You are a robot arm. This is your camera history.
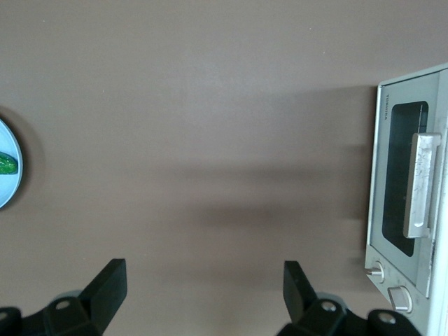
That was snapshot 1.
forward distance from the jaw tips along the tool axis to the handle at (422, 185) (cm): 18
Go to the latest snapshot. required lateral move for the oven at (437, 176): right
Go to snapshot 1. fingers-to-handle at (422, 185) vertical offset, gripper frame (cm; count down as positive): -1
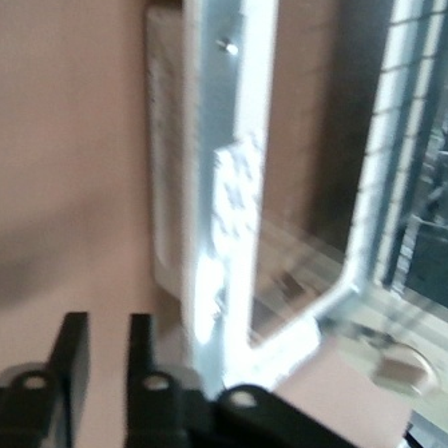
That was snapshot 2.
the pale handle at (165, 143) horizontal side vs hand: right
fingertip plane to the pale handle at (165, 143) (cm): 7
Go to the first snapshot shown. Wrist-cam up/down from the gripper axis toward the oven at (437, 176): up
